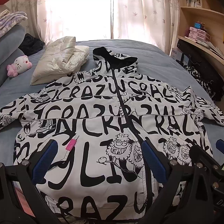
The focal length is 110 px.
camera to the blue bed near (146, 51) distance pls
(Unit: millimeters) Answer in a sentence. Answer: The camera is separated from the blue bed near (146, 51) by 913 mm.
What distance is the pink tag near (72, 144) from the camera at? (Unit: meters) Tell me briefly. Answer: The pink tag near (72, 144) sits 0.249 m from the camera.
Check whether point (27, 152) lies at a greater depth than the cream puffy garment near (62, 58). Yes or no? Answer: no
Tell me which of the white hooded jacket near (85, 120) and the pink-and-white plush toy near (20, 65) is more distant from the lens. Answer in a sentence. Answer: Seen from the camera, of the white hooded jacket near (85, 120) and the pink-and-white plush toy near (20, 65) the further one is the pink-and-white plush toy.
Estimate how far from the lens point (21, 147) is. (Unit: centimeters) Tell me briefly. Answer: The z-distance from the camera to point (21, 147) is 22.3 cm.
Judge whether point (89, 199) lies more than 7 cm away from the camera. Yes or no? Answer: yes
